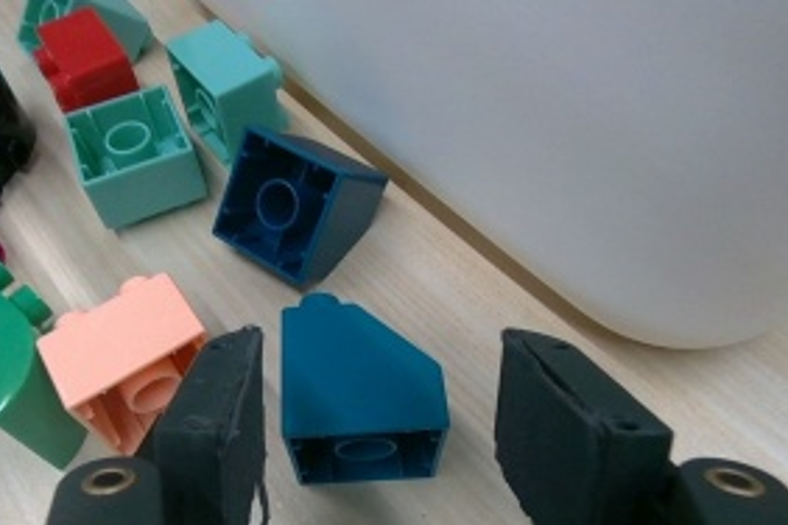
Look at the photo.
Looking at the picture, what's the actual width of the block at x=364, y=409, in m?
approximately 0.025 metres
